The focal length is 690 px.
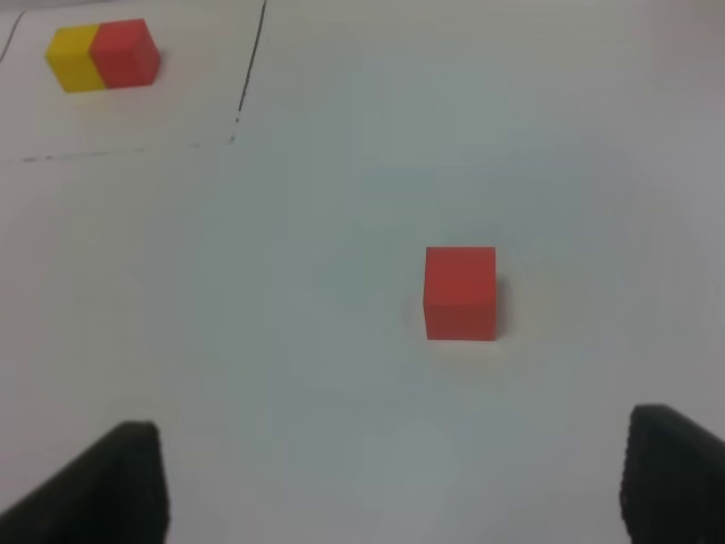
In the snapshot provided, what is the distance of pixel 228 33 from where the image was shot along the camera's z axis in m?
0.63

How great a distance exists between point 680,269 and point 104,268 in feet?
1.21

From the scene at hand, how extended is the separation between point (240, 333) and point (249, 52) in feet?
0.97

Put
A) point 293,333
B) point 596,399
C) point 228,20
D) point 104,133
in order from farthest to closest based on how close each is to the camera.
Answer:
point 228,20 → point 104,133 → point 293,333 → point 596,399

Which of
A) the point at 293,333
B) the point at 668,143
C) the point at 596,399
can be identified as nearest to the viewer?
the point at 596,399

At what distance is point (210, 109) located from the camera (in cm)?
56.6

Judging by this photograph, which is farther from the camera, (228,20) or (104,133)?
(228,20)

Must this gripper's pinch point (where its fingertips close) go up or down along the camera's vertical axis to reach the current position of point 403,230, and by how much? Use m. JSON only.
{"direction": "up", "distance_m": 0.058}

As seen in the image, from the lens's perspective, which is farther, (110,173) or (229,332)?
(110,173)

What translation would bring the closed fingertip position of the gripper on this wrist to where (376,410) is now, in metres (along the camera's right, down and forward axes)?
(0.004, 0.046, 0.262)

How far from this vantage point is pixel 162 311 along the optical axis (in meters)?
0.44

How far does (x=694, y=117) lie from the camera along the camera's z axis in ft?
1.64

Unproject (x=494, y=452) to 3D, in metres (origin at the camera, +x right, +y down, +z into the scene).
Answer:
(0.067, 0.094, 0.361)

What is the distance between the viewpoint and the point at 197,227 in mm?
485

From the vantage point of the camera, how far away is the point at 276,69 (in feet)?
1.94

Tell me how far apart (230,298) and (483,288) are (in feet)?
0.54

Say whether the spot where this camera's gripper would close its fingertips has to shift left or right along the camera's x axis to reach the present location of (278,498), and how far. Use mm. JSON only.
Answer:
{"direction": "left", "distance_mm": 47}

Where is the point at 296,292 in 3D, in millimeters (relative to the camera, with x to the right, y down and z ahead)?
(-44, 13, 440)

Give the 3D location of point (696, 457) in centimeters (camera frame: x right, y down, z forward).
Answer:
(4.6, 2.6, 9.6)

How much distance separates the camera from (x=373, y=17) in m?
0.62

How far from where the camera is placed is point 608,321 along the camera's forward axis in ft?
1.32

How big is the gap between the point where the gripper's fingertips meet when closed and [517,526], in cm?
24.6

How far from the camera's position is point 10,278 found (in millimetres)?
473

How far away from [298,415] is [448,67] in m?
0.32

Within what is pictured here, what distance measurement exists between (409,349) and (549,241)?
11.9cm

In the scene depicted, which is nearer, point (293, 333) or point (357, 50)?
point (293, 333)

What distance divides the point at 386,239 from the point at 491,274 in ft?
0.32
